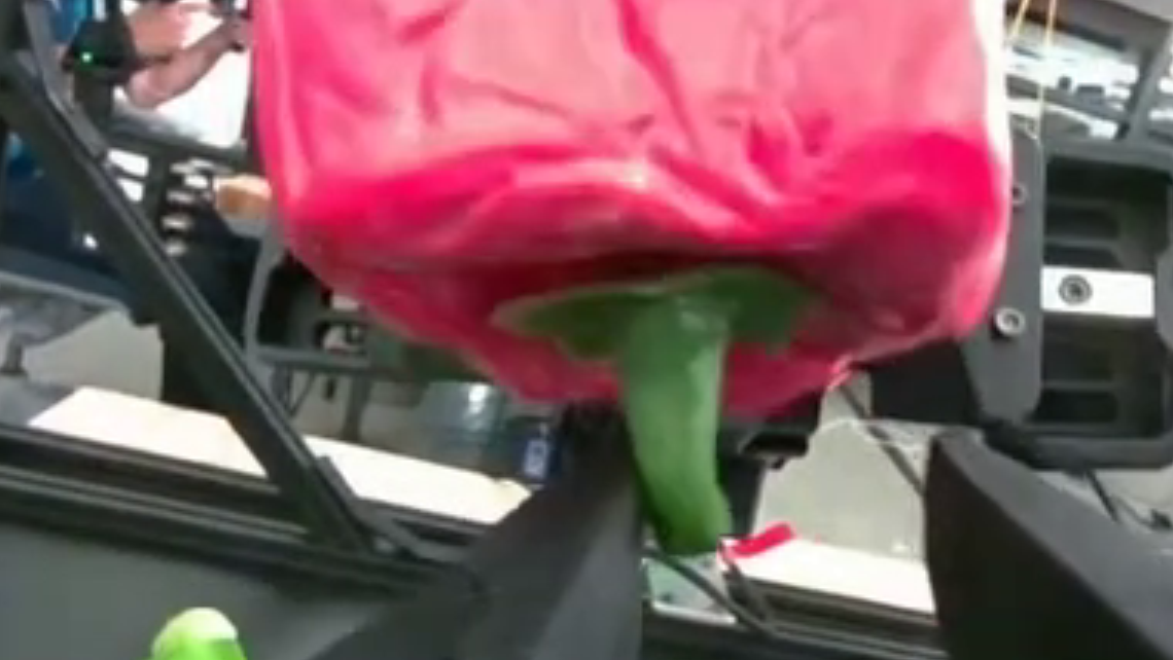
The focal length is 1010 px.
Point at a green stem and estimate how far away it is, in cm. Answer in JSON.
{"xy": [668, 436], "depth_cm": 9.4}
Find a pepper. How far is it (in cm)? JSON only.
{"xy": [625, 47], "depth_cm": 8.0}
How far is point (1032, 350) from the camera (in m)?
0.174
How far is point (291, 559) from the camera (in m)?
0.540
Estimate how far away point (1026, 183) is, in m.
0.182
